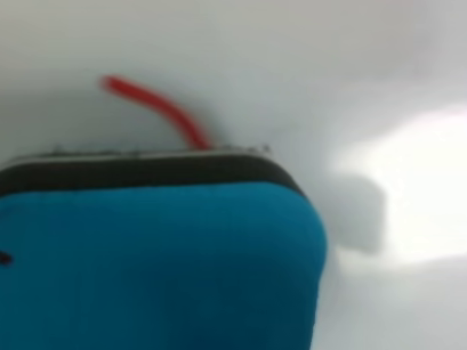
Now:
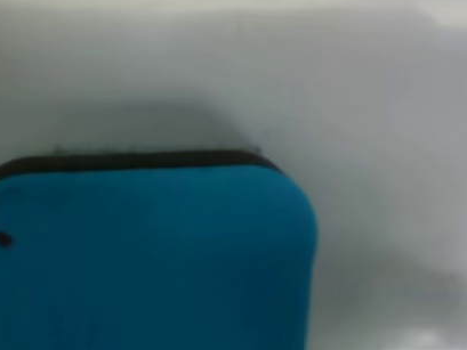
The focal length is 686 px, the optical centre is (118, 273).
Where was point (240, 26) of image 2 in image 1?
out of view
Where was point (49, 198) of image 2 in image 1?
moved
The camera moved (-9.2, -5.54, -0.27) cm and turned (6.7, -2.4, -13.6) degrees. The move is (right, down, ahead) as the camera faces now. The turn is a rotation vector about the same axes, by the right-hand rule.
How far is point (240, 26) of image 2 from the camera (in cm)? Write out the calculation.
Match in image 1: out of view, so can't triangulate
Estimated depth ≈ 10.2 cm
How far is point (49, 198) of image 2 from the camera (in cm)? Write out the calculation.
Match in image 1: it moved, so can't triangulate
Estimated depth ≈ 9.8 cm
